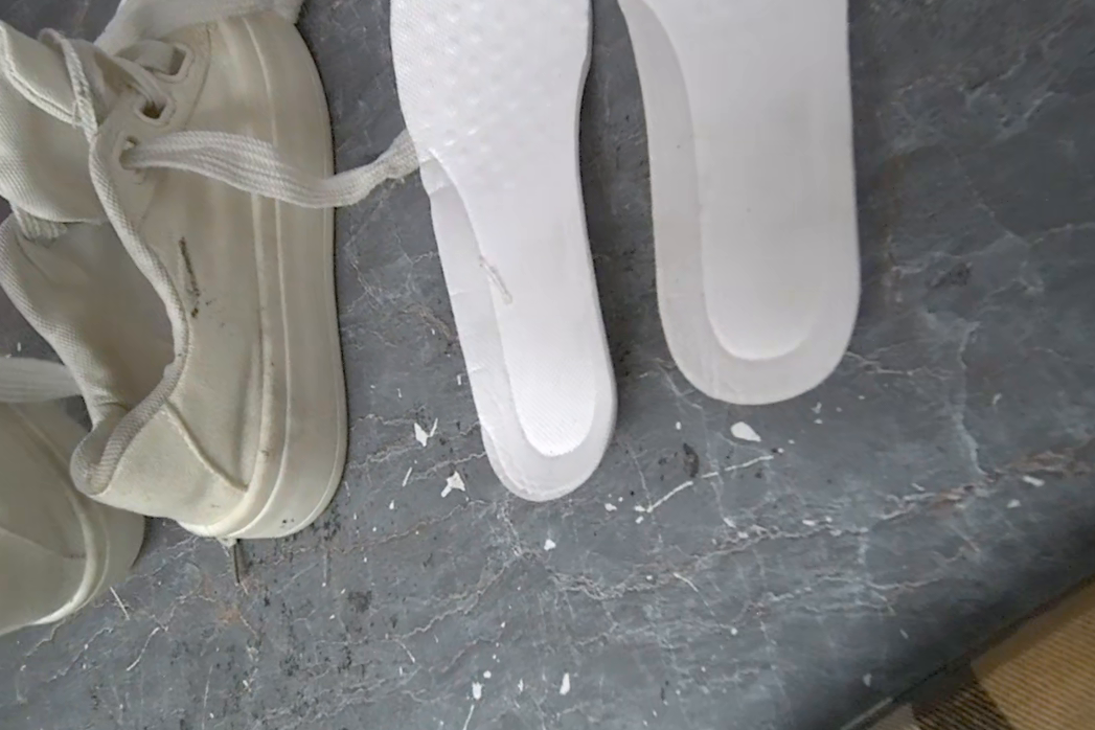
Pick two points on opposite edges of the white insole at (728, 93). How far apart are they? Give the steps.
Physical size ≈ 6.6 cm
Edge pixels: (643, 96), (849, 90)
Size in pixels = √((849 − 643)² + (96 − 90)²) = 206 px
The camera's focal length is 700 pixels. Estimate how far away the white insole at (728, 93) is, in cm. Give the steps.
Distance from the camera = focal length × physical size ÷ size in pixels = 700 × 6.6 ÷ 206 = 22.4 cm
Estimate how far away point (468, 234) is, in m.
0.28
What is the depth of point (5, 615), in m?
0.30
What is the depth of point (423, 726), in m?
0.27
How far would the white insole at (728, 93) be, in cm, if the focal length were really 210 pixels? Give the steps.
Distance from the camera = focal length × physical size ÷ size in pixels = 210 × 6.6 ÷ 206 = 6.7 cm
